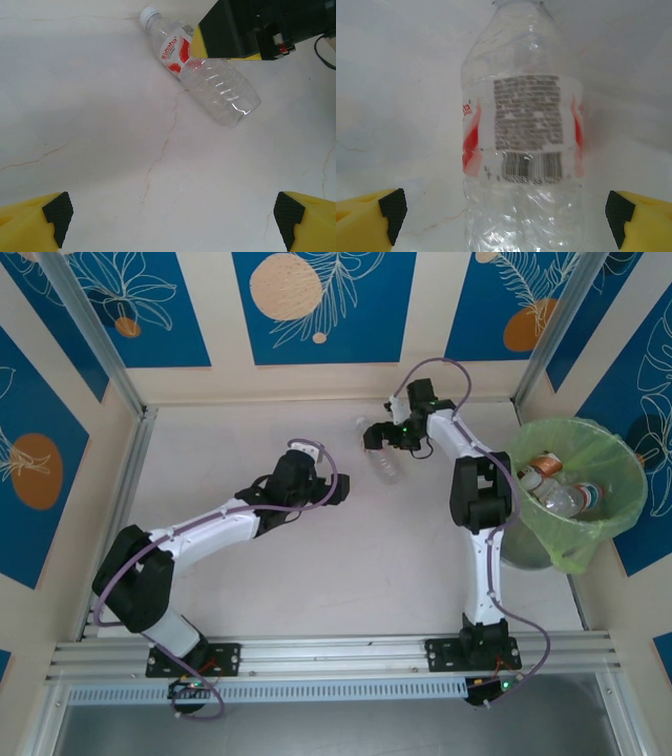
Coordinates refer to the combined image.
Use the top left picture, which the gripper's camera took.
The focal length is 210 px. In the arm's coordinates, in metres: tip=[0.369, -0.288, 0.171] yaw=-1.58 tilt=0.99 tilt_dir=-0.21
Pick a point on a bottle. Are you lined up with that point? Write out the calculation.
Bottle: at (208, 75)
Spot straight below the gripper: (130, 224)
Offset right in the picture ≈ 0.092 m
Offset up in the picture ≈ 0.198 m
Picture right, in the arm's axes = (cos(yaw), sin(yaw)) = (cos(-1.58), sin(-1.58)) = (-0.009, -1.000)
Picture up, in the arm's axes = (-sin(yaw), cos(yaw)) = (1.000, -0.009)
Move = offset right · picture right + offset up · picture up = 0.092 · (-0.009, -1.000) + 0.198 · (1.000, -0.009) = (0.197, -0.094) m
New position = tip + move = (0.369, -0.288) + (0.197, -0.094) = (0.566, -0.382) m
Length of the move = √(0.197² + (-0.094)²) = 0.218 m
Lined up (within 0.02 m)? 0.218 ≥ 0.02, so no
